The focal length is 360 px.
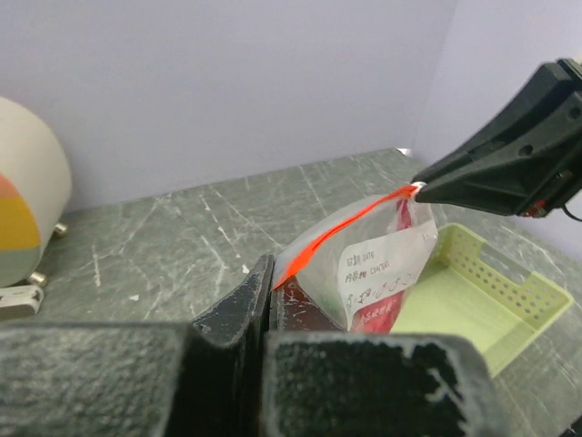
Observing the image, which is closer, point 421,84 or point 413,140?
point 421,84

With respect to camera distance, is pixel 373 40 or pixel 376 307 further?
pixel 373 40

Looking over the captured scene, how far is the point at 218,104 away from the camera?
2.344ft

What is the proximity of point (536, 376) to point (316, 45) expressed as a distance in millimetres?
693

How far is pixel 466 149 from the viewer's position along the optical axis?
270mm

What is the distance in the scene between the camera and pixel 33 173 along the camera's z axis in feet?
1.55

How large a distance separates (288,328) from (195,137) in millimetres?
713

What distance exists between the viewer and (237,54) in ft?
2.20

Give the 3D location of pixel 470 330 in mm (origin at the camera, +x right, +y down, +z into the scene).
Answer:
(275, 167, 537)

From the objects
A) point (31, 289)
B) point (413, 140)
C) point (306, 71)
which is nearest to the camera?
point (31, 289)

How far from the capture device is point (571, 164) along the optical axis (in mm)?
241

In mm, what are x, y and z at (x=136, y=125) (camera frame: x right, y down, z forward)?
(-286, -179, 661)

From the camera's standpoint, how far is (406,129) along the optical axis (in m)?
1.02

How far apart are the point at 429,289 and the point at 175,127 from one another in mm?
561

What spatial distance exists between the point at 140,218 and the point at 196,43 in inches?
13.44

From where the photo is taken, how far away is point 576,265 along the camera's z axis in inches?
27.12

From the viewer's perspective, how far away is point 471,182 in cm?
26.5

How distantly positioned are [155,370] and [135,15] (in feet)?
2.20

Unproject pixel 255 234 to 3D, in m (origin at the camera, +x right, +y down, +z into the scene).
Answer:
(-0.067, 0.026, 0.684)

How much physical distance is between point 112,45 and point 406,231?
559 mm

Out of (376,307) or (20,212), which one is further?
(20,212)

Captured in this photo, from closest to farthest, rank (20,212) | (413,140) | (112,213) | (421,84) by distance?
(20,212)
(112,213)
(421,84)
(413,140)

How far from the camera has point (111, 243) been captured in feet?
2.07
